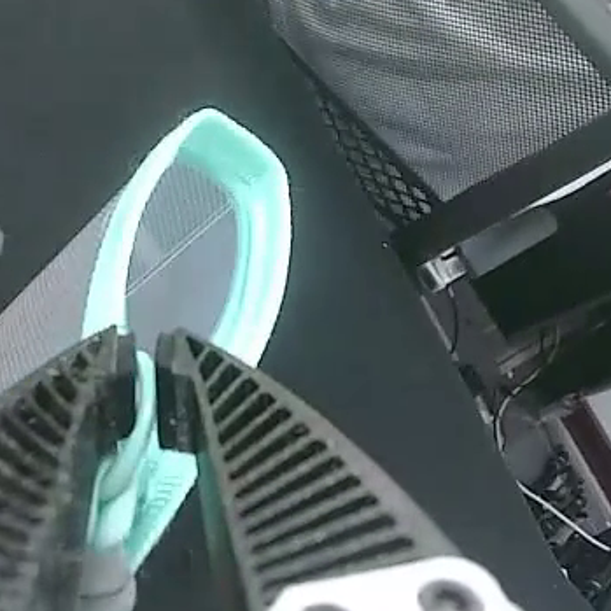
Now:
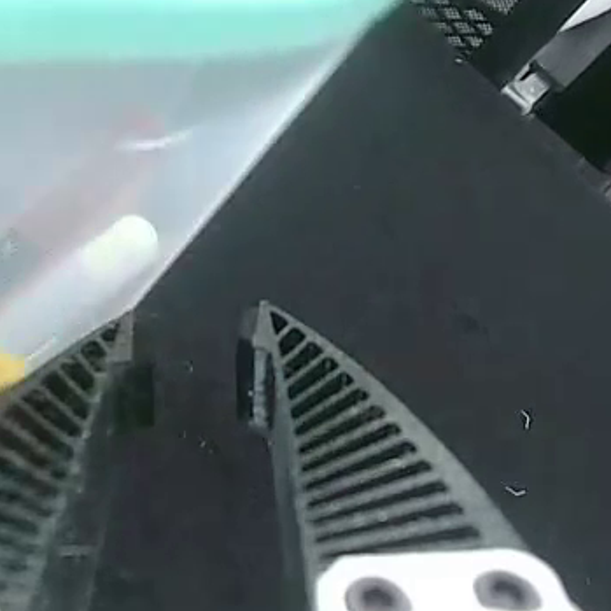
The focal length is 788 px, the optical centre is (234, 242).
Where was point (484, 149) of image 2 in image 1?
[386, 306]
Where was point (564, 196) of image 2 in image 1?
[440, 363]
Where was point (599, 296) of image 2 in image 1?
[444, 456]
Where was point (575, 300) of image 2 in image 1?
[423, 454]
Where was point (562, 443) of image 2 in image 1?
hidden
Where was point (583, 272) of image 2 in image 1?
[437, 432]
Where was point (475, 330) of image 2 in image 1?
hidden
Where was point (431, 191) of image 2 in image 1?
[332, 333]
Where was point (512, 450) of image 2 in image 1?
hidden
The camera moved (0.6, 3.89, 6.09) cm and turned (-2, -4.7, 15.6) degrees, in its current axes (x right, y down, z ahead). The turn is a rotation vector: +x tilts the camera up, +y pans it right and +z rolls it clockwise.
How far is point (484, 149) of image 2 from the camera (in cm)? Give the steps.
Same point in image 1: (386, 306)
Lens distortion: small
With the camera's turn undone = (386, 306) rotated by (2, 4.7, -15.6) degrees = (461, 227)
Disparity in y = 227 - 149 = 78 px
Pixels from centre = 227 - 242 = -15 px
Depth = (focal length · move down - pixels from centre · move ahead) / disparity = (788 · 3.89 - (-15) · 6.09) / 78 = (3065.32 - (-91.35)) / 78 = 3156.67 / 78 = 40.5 cm
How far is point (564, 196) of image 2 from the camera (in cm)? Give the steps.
Same point in image 1: (440, 363)
Lens distortion: small
With the camera's turn undone = (440, 363) rotated by (2, 4.7, -15.6) degrees = (531, 268)
Disparity in y = 268 - 196 = 72 px
Pixels from centre = 268 - 242 = 26 px
Depth = (focal length · move down - pixels from centre · move ahead) / disparity = (788 · 3.89 - 26 · 6.09) / 72 = (3065.32 - 158.34) / 72 = 2906.98 / 72 = 40.4 cm
